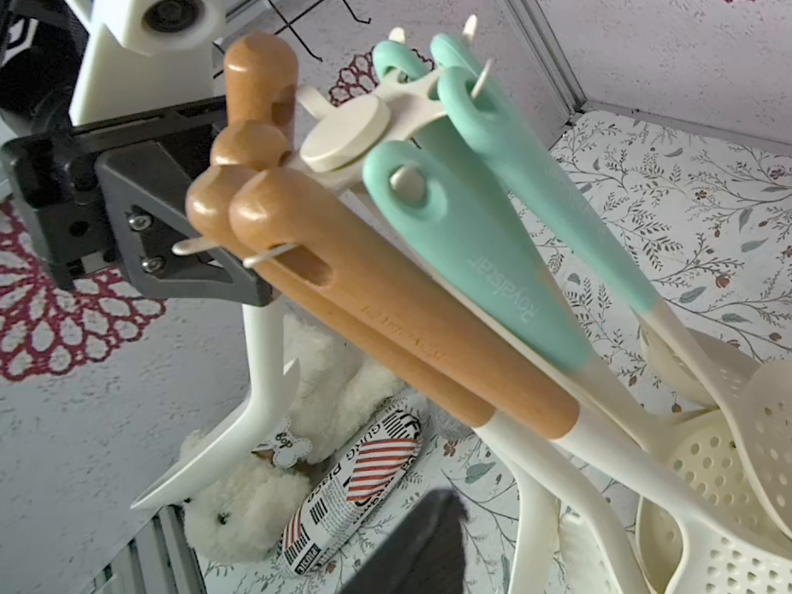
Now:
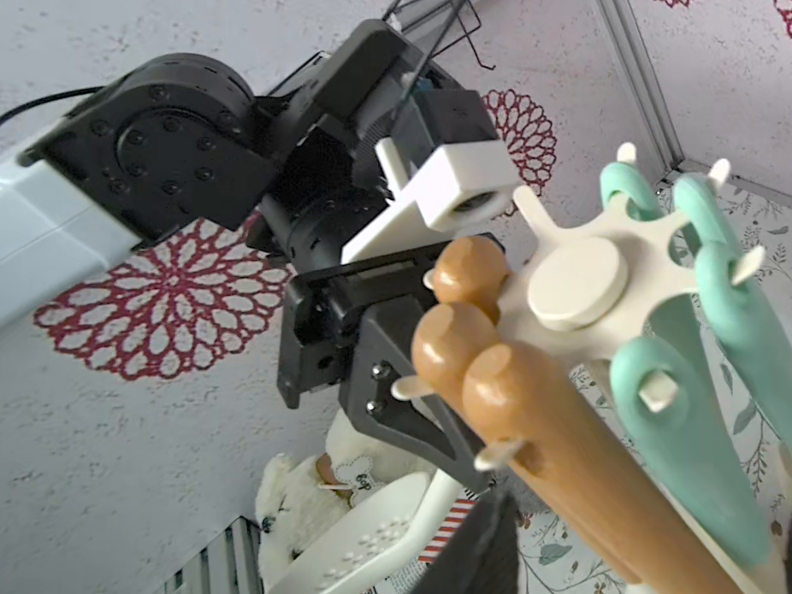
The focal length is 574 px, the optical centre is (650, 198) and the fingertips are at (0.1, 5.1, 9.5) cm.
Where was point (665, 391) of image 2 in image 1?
[418, 185]
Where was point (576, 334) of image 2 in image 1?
[345, 170]
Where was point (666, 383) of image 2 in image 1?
[417, 178]
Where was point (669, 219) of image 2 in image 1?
[431, 74]
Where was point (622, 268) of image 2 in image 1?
[383, 112]
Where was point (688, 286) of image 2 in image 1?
[437, 112]
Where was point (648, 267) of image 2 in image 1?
[410, 111]
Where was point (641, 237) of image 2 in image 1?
[408, 93]
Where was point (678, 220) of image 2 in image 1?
[437, 71]
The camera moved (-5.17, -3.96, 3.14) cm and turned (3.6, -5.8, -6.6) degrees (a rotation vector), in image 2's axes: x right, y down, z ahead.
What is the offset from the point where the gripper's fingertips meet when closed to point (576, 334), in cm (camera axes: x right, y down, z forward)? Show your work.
In image 1: (345, 170)
Lens distortion: small
With the camera's turn undone = (345, 170) rotated by (-3.6, 5.8, 6.6) degrees = (419, 177)
Disparity in x = 419 - 576 = -157 px
Pixels from centre = 419 - 650 = -231 px
Depth = (focal length * move right - pixels from centre * move ahead) / disparity = (574 * (-5.17) - (-231) * 3.14) / (-157) = (-2967.58 - (-725.34)) / (-157) = -2242.24 / (-157) = 14.3 cm
Right of the camera ≈ -1.9 cm
Down from the camera ≈ 3.2 cm
From the fingertips = (right, down, depth) - fingertips = (-1.9, 3.2, 14.3) - (0.1, 5.1, 9.5) = (-2.0, -1.9, 4.8) cm
Between the fingers? no
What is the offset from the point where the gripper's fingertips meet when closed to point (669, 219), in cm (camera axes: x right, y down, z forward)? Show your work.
In image 1: (431, 74)
Lens distortion: small
With the camera's turn undone = (431, 74) rotated by (-3.6, 5.8, 6.6) degrees = (510, 95)
Disparity in x = 510 - 669 = -159 px
Pixels from centre = 510 - 650 = -140 px
Depth = (focal length * move right - pixels from centre * move ahead) / disparity = (574 * (-5.17) - (-140) * 3.14) / (-159) = (-2967.58 - (-439.6)) / (-159) = -2527.98 / (-159) = 15.9 cm
Right of the camera = (x - centre x) * depth / focal length = (669 - 650) * 15.9 / 574 = 0.5 cm
Down from the camera = (y - centre y) * depth / focal length = (219 - 198) * 15.9 / 574 = 0.6 cm
From the fingertips = (right, down, depth) - fingertips = (0.5, 0.6, 15.9) - (0.1, 5.1, 9.5) = (0.4, -4.5, 6.4) cm
Between the fingers? no
